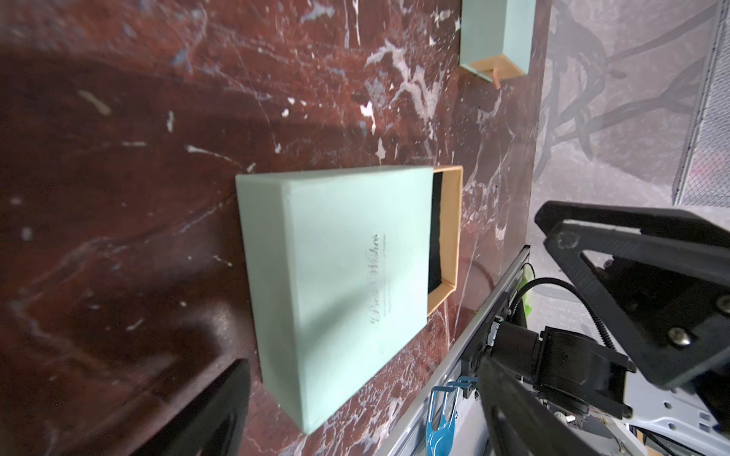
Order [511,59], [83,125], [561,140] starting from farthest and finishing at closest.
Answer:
[561,140] > [511,59] > [83,125]

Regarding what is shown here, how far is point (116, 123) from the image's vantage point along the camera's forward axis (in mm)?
73

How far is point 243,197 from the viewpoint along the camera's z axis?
0.310 feet

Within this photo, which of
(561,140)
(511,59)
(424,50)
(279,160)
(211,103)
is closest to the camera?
(211,103)

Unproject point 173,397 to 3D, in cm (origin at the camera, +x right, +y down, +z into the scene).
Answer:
(-6.8, 5.7, 9.2)

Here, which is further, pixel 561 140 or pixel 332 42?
pixel 561 140

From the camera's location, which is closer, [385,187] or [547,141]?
[385,187]

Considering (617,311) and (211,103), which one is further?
(617,311)

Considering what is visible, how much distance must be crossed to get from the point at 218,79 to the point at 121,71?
26mm

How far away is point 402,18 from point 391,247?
0.453 feet

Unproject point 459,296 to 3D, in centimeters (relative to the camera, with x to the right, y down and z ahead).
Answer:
(11.2, 7.7, 30.1)

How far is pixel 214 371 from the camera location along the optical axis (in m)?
0.10

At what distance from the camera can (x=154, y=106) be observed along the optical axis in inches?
3.08

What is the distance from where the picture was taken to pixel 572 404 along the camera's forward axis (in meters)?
0.30

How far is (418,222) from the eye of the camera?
13.3 cm

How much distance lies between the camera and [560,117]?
534mm

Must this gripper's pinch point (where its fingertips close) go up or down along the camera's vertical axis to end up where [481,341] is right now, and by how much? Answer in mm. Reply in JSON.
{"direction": "down", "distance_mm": 100}

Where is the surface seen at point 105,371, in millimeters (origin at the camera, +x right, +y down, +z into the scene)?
(-79, 41, 77)

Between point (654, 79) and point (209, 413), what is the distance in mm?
722

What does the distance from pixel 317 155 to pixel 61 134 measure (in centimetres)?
8.2

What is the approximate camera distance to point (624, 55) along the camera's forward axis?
0.46 metres

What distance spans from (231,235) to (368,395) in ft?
0.50

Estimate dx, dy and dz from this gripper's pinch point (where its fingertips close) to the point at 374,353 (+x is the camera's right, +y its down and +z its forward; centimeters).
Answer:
(0.5, 0.5, 2.5)

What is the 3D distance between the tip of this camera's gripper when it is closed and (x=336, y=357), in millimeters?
13

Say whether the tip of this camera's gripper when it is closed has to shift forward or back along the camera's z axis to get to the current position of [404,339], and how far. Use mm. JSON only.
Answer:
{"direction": "forward", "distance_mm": 45}

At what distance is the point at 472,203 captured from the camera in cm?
29.6

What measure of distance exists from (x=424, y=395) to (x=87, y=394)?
0.27 metres
